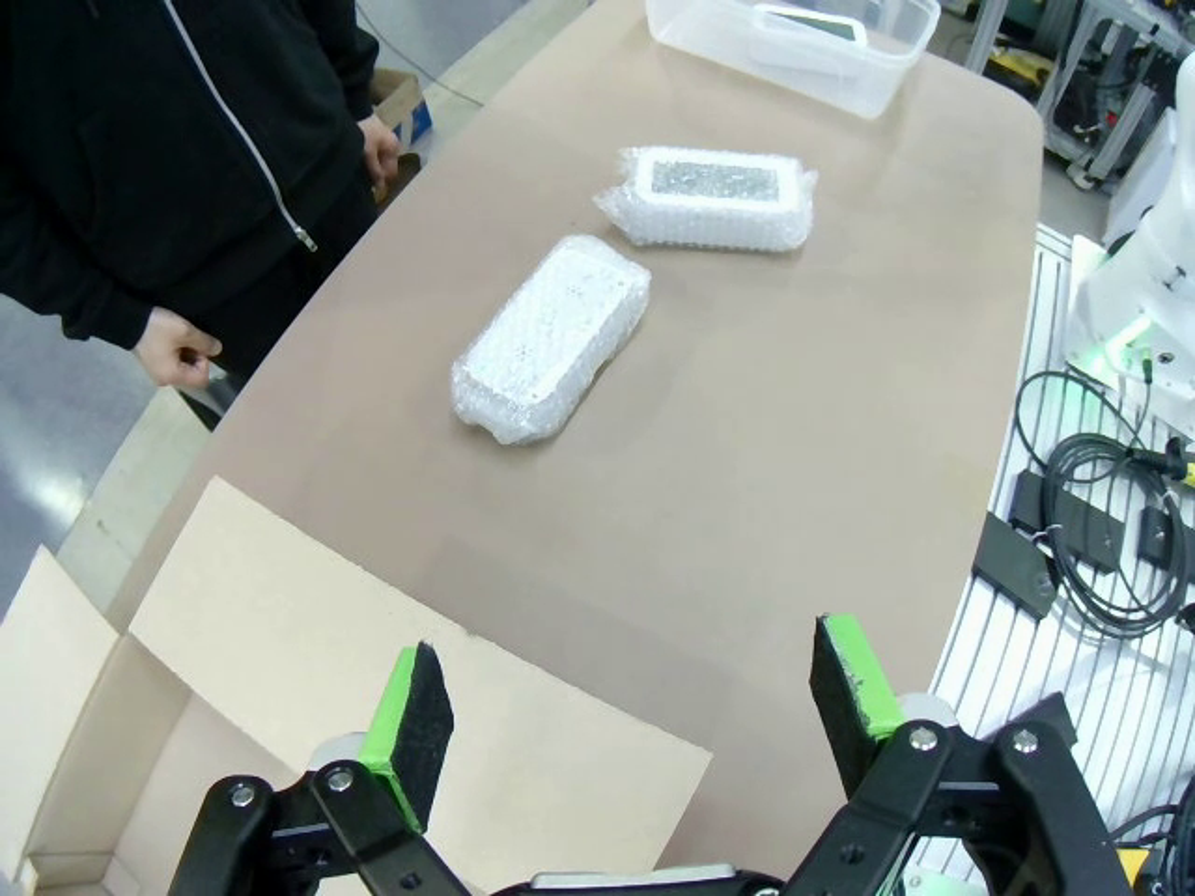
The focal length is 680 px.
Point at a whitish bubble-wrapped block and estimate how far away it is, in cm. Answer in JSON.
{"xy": [520, 381], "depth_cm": 46.8}
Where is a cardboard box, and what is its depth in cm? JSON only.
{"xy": [254, 654], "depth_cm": 34.2}
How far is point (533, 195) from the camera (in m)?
0.606
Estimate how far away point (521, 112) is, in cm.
65.6
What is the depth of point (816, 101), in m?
0.651
